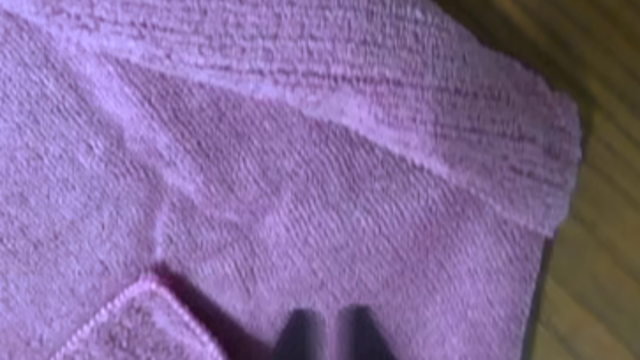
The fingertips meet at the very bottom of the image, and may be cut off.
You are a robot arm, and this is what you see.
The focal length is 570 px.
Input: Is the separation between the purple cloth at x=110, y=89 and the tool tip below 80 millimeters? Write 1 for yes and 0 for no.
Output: 0
